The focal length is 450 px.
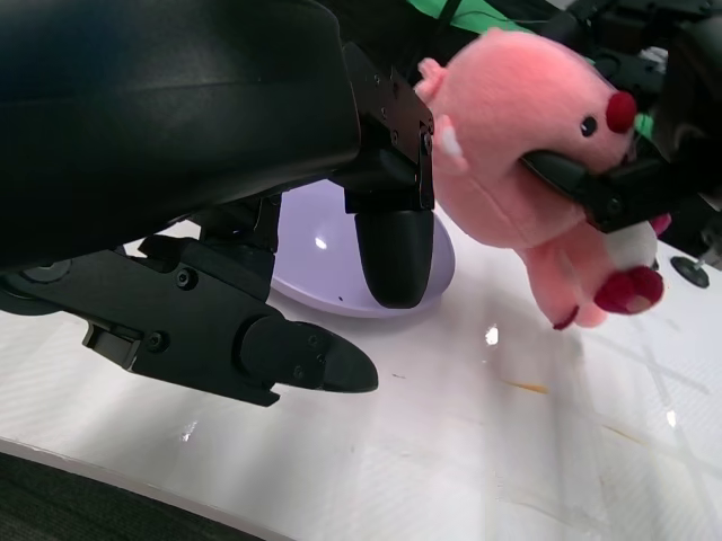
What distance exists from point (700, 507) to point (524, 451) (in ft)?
0.488

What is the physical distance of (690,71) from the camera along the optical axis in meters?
0.196

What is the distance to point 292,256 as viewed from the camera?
320 mm

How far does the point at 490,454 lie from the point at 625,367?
20.7cm

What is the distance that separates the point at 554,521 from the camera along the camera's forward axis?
10.48 inches

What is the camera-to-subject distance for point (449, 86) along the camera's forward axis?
0.729ft

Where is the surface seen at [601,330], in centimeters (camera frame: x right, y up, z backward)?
(23.2, -6.0, -43.9)

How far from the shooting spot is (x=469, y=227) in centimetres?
25.9

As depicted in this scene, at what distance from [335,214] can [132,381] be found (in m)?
0.203

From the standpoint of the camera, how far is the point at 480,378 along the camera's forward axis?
325 mm

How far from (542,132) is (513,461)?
203 mm

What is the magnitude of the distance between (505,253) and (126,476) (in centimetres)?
38.5

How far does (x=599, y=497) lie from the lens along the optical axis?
292 millimetres

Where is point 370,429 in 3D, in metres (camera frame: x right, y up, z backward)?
(0.002, -0.093, -0.260)

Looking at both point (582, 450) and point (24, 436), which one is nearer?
point (24, 436)

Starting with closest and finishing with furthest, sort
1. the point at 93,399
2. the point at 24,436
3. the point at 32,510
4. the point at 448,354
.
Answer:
the point at 24,436 < the point at 93,399 < the point at 448,354 < the point at 32,510

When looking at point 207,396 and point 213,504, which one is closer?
point 213,504

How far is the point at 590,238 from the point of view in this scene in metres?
0.269

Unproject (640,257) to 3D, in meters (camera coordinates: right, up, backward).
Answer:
(0.167, 0.008, -0.271)

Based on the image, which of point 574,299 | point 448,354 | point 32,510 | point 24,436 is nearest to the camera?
point 24,436

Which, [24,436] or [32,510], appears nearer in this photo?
[24,436]

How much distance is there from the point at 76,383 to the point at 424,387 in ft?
0.653

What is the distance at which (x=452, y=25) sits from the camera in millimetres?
879
